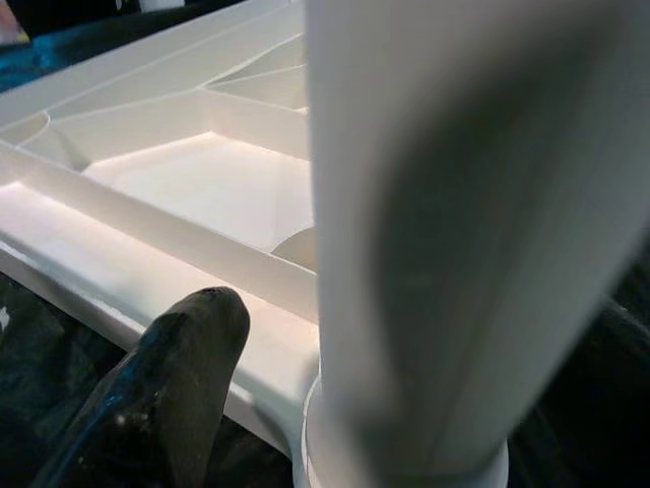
How much is the distance from the spot at pixel column 424, row 133 to the spot at pixel column 419, row 119? Measure in inches. Just the number. -> 0.5
Camera-to-spot at pixel column 419, row 119 range? Measure in inches. Just the number. -> 2.9
What's the camera depth reading for the leg at column 457, row 223? Measure in inches. Just the number. -> 2.0
What's the camera's distance to the spot at pixel column 604, row 352? Measure in inches. Just the number. -> 2.6
What's the depth of the spot at pixel column 397, row 215 in this frame? Measure in inches. Just the number. -> 2.7
At what distance from the camera does the spot at pixel column 414, row 148 appear? Measure in inches. Just the number. -> 2.6
